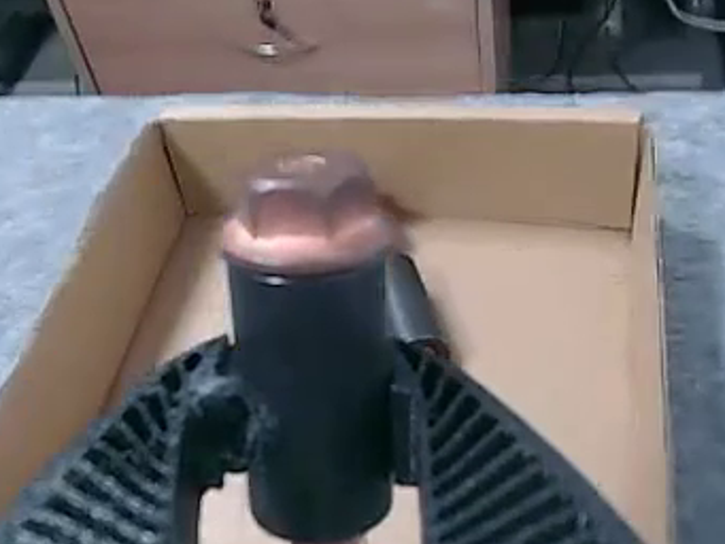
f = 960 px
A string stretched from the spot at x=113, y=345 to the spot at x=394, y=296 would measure 0.080 m.
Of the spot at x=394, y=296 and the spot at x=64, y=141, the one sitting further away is the spot at x=64, y=141.
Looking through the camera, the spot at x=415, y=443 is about 0.115 m away.
